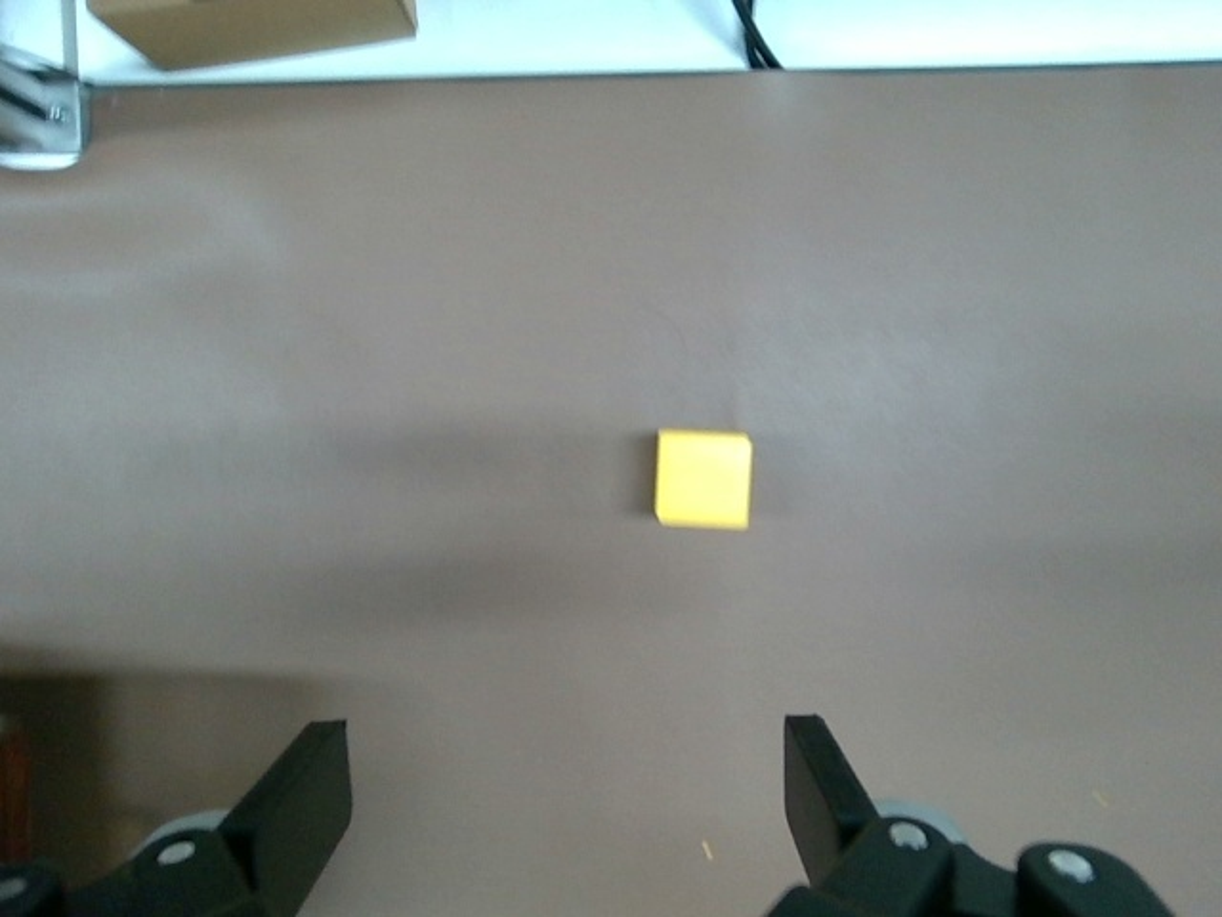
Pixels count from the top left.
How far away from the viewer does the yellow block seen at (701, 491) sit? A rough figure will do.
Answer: 403 millimetres
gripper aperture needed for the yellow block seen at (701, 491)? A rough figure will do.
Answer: 50 millimetres
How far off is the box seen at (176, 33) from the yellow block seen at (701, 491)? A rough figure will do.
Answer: 398 millimetres
